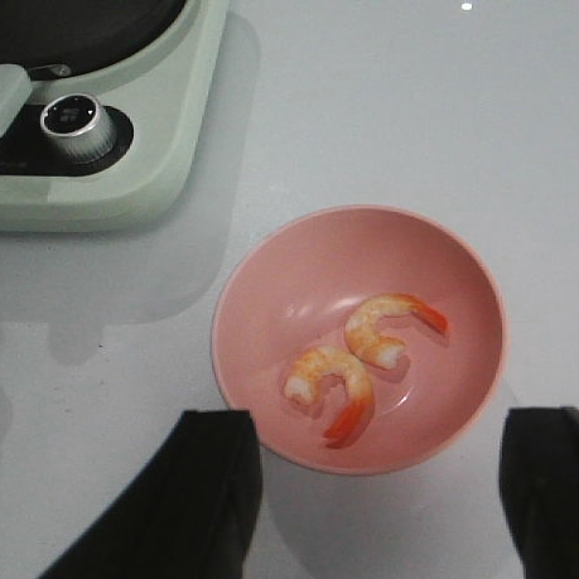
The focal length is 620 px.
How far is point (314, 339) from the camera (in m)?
0.342
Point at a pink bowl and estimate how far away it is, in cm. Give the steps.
Location: (289, 299)
Edge pixels: (269, 237), (451, 440)
Size in the image = √((451 - 269)² + (440 - 237)²) = 273 px
Real size ≈ 13.3 cm
Depth = focal length · real size / size in the image = 620 · 13.3 / 273 = 30.2 cm
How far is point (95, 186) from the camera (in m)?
0.331
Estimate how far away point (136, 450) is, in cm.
32.4
